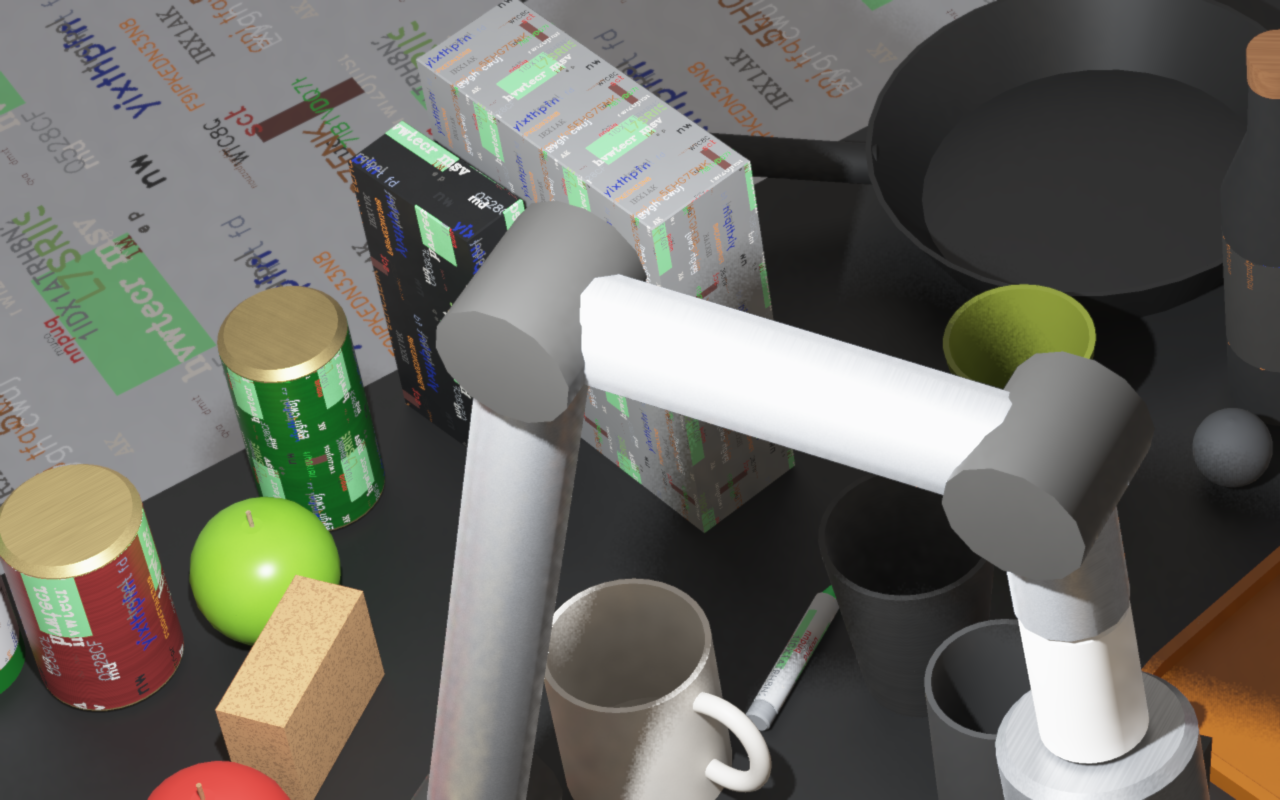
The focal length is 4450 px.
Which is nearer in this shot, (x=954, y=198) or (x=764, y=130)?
(x=954, y=198)

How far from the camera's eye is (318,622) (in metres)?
2.157

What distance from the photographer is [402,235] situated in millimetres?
2214

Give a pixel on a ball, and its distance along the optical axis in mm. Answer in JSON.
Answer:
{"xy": [1232, 447], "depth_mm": 2201}

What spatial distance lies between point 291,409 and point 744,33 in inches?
63.05

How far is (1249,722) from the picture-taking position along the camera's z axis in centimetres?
212.4

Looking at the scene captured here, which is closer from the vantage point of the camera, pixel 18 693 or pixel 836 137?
pixel 18 693

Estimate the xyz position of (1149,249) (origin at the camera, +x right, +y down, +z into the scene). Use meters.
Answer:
(0.269, -0.079, 2.344)

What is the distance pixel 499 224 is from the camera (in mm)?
2172

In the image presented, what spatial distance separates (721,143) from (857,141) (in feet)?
1.039

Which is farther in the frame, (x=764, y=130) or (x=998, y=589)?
(x=764, y=130)

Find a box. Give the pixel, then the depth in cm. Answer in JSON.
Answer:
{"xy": [302, 686], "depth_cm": 213.1}

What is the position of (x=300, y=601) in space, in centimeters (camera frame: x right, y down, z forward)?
(-16.6, 9.8, 216.8)

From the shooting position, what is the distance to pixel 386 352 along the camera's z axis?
355.8 centimetres

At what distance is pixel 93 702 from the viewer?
7.261 feet

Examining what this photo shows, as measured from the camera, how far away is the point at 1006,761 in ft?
5.773

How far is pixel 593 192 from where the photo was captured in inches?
83.53

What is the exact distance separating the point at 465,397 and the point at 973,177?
31.9cm

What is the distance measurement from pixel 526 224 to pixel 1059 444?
22.7 centimetres
